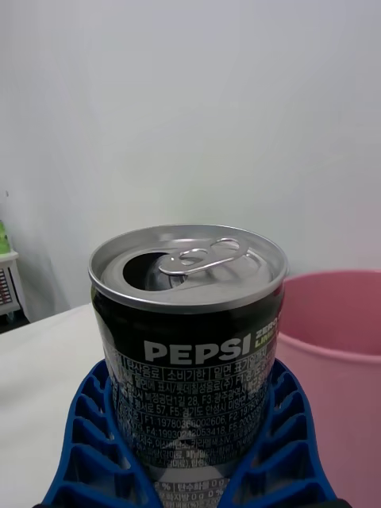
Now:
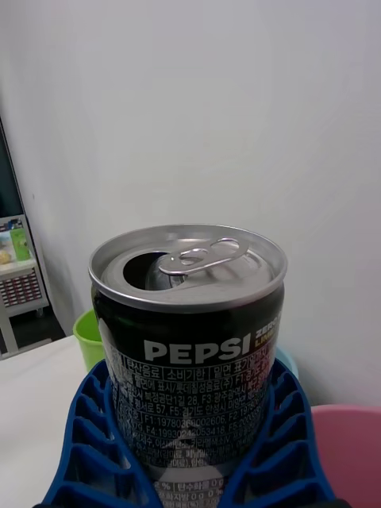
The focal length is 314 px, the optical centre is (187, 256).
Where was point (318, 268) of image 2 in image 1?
[295, 188]
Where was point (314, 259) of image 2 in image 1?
[292, 181]
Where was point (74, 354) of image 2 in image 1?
[72, 324]
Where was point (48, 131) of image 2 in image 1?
[31, 122]
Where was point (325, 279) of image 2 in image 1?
[301, 195]
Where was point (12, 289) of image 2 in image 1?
out of view
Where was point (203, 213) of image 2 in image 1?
[201, 168]
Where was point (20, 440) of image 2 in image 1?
[39, 385]
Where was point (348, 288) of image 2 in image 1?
[316, 197]
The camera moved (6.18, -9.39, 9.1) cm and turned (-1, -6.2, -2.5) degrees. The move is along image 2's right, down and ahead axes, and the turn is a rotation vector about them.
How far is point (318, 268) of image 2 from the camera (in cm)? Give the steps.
In image 1: (295, 188)
Lens distortion: small
With the camera's turn undone = (295, 188) rotated by (1, 6.2, 2.5) degrees = (338, 185)
Parallax in y = 185 - 268 = -83 px
Pixels from centre = 185 - 256 = -71 px
Depth = (focal length · move down - pixels from centre · move ahead) / parallax = (314 · (-9.39) - (-71) · 9.1) / (-83) = (-2948.46 - (-646.1)) / (-83) = -2302.36 / (-83) = 27.7 cm
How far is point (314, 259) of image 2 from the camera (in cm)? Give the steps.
In image 1: (292, 181)
Lens distortion: small
With the camera's turn undone = (292, 181) rotated by (1, 6.2, 2.5) degrees = (335, 177)
Parallax in y = 177 - 259 = -82 px
Pixels from centre = 177 - 256 = -79 px
Depth = (focal length · move down - pixels from centre · move ahead) / parallax = (314 · (-9.39) - (-79) · 9.1) / (-82) = (-2948.46 - (-718.9)) / (-82) = -2229.56 / (-82) = 27.2 cm
